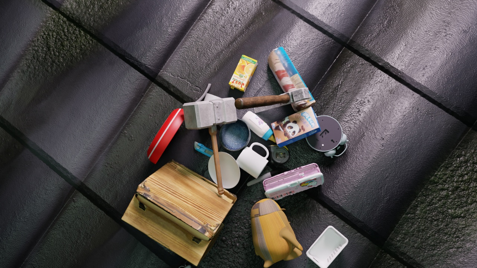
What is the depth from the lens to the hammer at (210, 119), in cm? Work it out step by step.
Edges: (209, 94), (222, 194)
True span across the line of sight ~ 33.3 cm
Span in the image = sqrt((222 - 209)**2 + (194 - 94)**2) = 101 px
Focal length ~ 340 px
Depth = focal length * true span / span in the image = 340 * 33.3 / 101 = 112.1 cm
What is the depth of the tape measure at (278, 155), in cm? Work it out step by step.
Edges: (270, 154), (289, 154)
True span across the line of sight ~ 6.7 cm
Span in the image = 289 - 270 = 19 px
Depth = focal length * true span / span in the image = 340 * 6.7 / 19 = 119.9 cm
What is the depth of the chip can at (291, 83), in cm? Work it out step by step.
Edges: (272, 50), (307, 108)
True span across the line of sight ~ 23.5 cm
Span in the image = sqrt((307 - 272)**2 + (108 - 50)**2) = 68 px
Depth = focal length * true span / span in the image = 340 * 23.5 / 68 = 117.5 cm
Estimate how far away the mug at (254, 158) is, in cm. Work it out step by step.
Edges: (263, 144), (245, 171)
True span across the line of sight ~ 11.1 cm
Span in the image = sqrt((263 - 245)**2 + (171 - 144)**2) = 32 px
Depth = focal length * true span / span in the image = 340 * 11.1 / 32 = 117.9 cm
